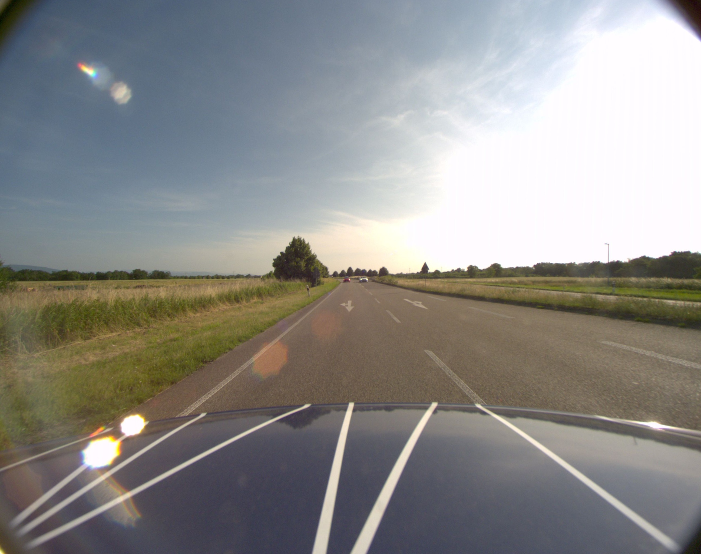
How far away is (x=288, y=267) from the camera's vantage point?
1687 inches

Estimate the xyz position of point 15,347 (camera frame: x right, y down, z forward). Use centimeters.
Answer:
(-741, 148, 542)

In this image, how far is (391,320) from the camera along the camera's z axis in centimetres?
920

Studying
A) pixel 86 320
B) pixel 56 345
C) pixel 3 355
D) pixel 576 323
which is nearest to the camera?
pixel 3 355

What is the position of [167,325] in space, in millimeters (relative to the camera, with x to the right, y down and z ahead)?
(-7133, 1759, 9504)

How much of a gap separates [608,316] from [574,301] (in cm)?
238

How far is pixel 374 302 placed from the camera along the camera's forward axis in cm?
1562

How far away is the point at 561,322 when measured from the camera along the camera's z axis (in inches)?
308

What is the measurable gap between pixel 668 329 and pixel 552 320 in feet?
7.80

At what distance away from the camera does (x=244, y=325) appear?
828 cm

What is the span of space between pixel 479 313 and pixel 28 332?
43.9ft

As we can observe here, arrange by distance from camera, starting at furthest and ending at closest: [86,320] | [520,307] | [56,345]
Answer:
[520,307]
[86,320]
[56,345]

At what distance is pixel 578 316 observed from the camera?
28.5ft

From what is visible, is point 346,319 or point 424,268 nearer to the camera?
point 346,319

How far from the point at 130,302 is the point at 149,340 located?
2883 millimetres

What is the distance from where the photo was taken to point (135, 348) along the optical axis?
6164mm

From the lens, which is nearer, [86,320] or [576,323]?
[86,320]

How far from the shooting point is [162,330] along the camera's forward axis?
8794mm

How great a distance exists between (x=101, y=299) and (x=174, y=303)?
7.28 ft

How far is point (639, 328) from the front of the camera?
267 inches

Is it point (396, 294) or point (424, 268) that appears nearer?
point (396, 294)

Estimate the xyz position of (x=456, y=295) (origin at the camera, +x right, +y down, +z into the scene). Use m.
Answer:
(6.83, 1.03, 16.03)

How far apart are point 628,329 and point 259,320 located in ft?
37.3
